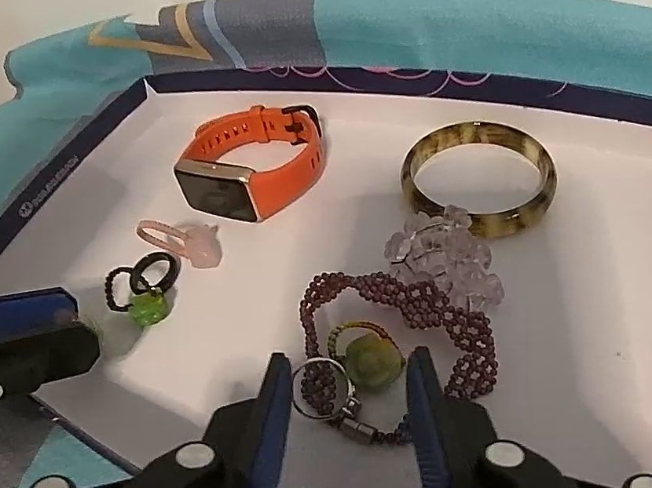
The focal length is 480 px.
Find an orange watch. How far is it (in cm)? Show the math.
Location: (227, 191)
Edge pixels: (181, 187), (323, 143)
Span in the image = √((323 − 181)² + (187 − 143)²) = 149 px
Real span ≈ 6.4 cm
Depth = focal length × real span / span in the image = 480 × 6.4 / 149 = 20.6 cm
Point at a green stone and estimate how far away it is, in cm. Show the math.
Location: (371, 358)
Edge pixels: (358, 336), (386, 386)
Span in the image = √((386 − 358)² + (386 − 336)²) = 57 px
Real span ≈ 1.7 cm
Depth = focal length × real span / span in the image = 480 × 1.7 / 57 = 14.3 cm
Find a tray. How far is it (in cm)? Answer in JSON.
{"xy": [611, 322], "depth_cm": 13.6}
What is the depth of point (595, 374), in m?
0.126
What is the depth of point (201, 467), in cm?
7.3
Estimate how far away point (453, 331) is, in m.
0.137
